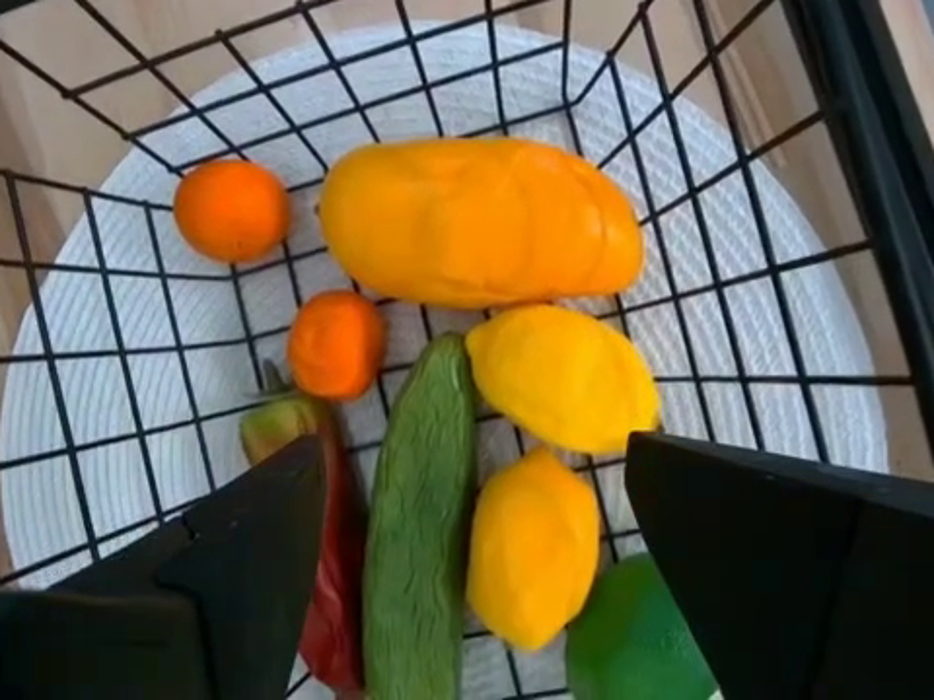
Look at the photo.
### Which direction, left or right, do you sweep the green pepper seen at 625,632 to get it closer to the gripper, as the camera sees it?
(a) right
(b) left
(b) left

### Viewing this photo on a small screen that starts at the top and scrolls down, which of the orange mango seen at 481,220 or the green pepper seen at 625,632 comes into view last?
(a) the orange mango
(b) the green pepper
(b) the green pepper

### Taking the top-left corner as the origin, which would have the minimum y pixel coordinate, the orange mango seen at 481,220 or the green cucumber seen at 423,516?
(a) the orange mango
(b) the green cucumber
(a) the orange mango

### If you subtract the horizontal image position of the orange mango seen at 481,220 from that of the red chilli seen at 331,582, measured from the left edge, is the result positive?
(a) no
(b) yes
(a) no

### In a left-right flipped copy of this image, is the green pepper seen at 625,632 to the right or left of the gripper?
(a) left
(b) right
(a) left

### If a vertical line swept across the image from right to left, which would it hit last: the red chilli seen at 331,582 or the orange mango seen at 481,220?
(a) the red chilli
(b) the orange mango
(a) the red chilli

